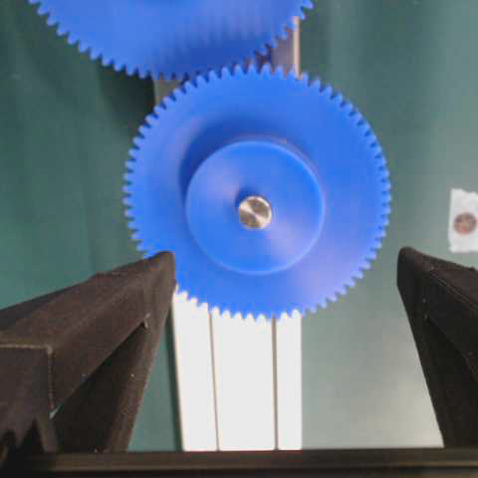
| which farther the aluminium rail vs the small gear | the aluminium rail |
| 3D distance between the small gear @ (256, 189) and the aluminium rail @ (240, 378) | 13.1cm |
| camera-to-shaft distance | 22.8cm |
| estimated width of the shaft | 1.1cm |
